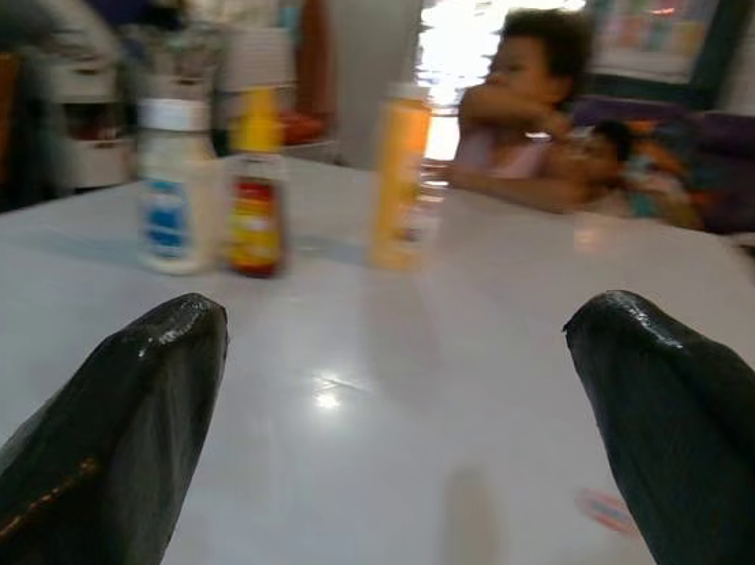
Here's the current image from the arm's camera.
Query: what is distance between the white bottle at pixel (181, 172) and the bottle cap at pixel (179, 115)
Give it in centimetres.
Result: About 4.3cm apart.
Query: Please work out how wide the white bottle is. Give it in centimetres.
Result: Just about 6.2cm.
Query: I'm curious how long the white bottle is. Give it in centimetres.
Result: I'd guess 13.7cm.
